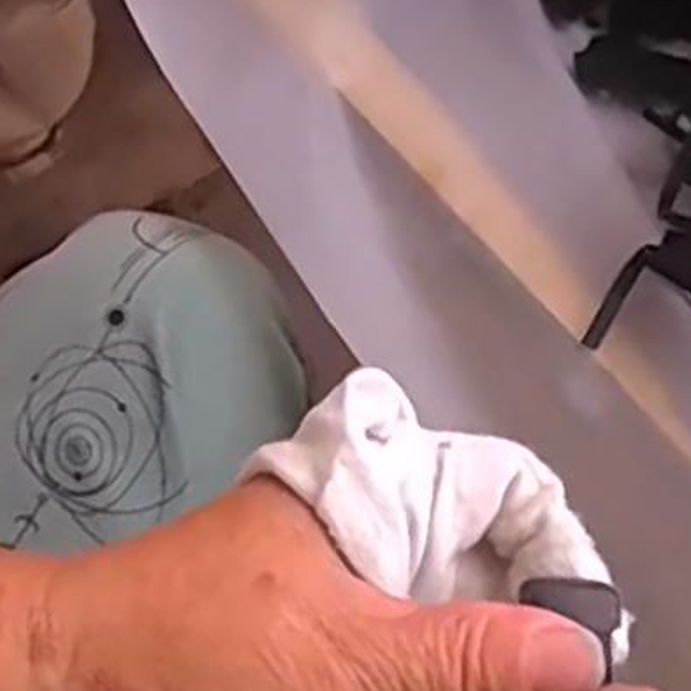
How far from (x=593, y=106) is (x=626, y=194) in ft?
0.14

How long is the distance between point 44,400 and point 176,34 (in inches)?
5.89

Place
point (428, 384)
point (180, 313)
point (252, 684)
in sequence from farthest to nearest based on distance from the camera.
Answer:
1. point (180, 313)
2. point (428, 384)
3. point (252, 684)

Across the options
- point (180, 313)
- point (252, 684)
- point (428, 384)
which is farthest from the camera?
point (180, 313)

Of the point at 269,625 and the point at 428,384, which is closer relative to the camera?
the point at 269,625

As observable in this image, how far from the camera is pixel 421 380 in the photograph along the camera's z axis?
37.8 cm

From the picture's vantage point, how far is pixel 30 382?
0.41m

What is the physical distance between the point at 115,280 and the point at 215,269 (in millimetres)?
38

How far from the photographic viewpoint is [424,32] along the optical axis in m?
0.45

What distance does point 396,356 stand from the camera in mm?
382

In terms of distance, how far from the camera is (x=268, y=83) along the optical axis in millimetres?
431

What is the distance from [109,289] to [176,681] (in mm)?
208

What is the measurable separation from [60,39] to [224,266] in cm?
33.8

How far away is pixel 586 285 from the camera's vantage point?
381mm

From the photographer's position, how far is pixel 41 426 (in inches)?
16.01

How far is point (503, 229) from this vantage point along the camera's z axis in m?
0.40

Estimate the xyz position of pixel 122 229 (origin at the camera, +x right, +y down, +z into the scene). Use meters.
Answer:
(-0.086, -0.045, 0.440)

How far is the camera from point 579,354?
1.221 ft

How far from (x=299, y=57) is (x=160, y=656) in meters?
0.27

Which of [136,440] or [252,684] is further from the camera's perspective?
[136,440]

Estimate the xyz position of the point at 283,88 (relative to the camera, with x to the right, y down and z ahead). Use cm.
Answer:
(-2.3, -9.8, 43.1)

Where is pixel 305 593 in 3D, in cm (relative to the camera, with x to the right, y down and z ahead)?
(-0.8, 5.1, 24.2)

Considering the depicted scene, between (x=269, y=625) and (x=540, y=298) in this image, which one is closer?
(x=269, y=625)
